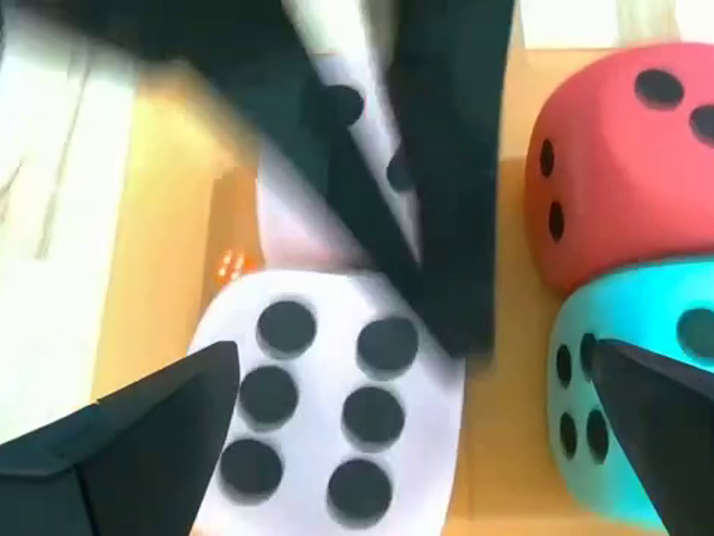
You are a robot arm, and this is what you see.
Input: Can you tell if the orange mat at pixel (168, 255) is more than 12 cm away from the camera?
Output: Yes
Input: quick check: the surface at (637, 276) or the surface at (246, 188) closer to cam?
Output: surface at (637, 276)
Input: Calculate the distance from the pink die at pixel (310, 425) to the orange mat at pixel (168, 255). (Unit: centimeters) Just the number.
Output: 14.1
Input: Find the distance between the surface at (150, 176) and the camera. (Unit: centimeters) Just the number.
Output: 25.1
